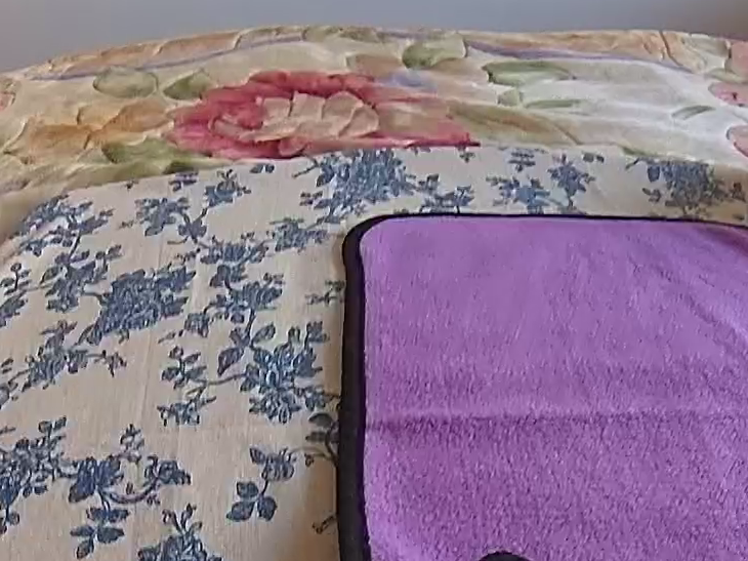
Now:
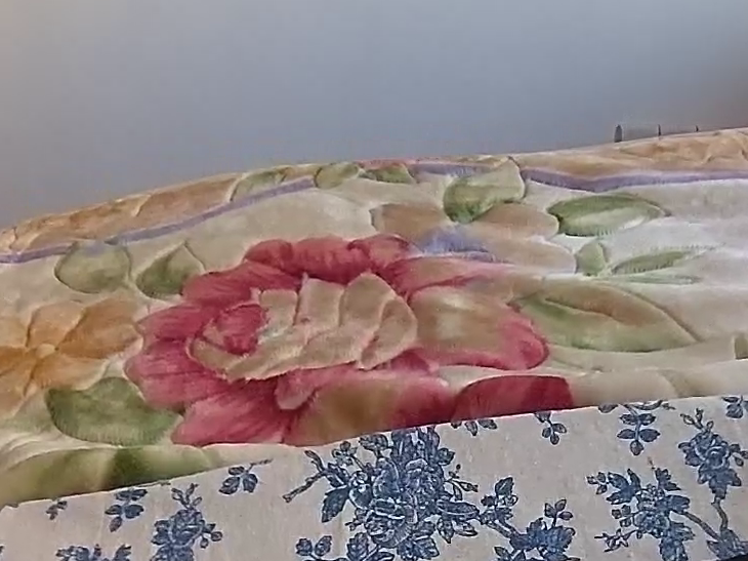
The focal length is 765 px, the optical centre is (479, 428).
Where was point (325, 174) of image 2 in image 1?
[311, 32]
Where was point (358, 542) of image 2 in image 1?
[339, 193]
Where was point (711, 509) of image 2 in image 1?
[564, 198]
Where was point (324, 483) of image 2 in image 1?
[318, 170]
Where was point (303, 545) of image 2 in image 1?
[305, 195]
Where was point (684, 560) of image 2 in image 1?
[542, 212]
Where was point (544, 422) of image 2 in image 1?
[461, 151]
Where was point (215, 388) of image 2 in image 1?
[233, 144]
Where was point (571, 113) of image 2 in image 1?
[516, 25]
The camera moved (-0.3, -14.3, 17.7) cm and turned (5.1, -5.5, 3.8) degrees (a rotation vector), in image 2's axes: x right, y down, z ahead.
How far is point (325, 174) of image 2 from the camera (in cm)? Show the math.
Match in image 1: (311, 32)
Lens distortion: too large to triangulate
Depth by eye ≈ 66.6 cm
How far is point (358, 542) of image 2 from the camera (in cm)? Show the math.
Match in image 1: (339, 193)
Lens distortion: too large to triangulate
Depth by eye ≈ 28.8 cm
